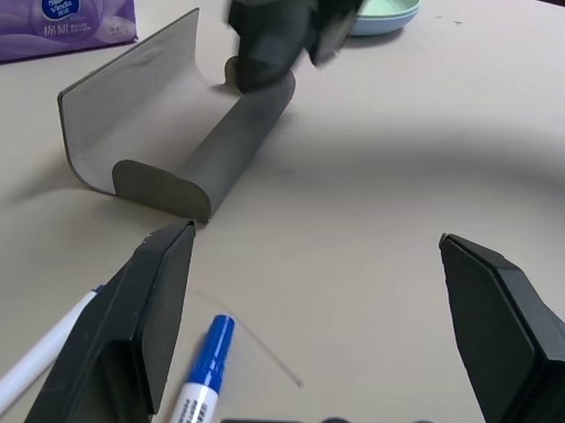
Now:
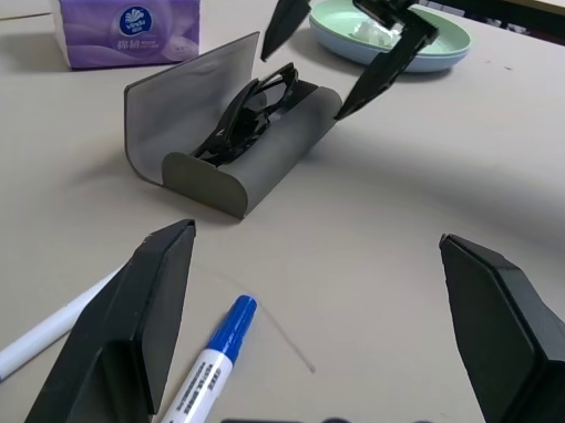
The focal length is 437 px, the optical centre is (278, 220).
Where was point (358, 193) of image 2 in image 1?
[324, 179]
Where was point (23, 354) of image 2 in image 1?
out of view
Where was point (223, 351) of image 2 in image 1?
[205, 383]
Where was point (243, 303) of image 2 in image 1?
[220, 324]
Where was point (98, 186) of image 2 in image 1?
[43, 203]
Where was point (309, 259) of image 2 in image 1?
[282, 261]
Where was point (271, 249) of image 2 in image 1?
[242, 254]
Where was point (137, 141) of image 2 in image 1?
[81, 148]
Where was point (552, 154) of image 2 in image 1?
[509, 115]
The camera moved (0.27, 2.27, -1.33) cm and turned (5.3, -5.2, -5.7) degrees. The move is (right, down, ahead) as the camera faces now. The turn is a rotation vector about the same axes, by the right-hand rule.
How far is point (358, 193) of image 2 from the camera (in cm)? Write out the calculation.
In image 1: (324, 179)
Lens distortion: small
Corrected for the turn = (324, 179) rotated by (-5.3, 5.2, 5.7) degrees = (366, 226)
Disparity in y = 226 - 193 = 33 px
Pixels from centre = 226 - 220 = 6 px
Depth = (focal length × move down - pixels from centre × move ahead) / disparity = (437 × 2.27 - 6 × (-1.33)) / 33 = (991.99 - (-7.98)) / 33 = 999.97 / 33 = 30.3 cm
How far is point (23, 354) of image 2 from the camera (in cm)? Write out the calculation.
In image 1: out of view, so can't triangulate
Depth by eye ≈ 17.4 cm
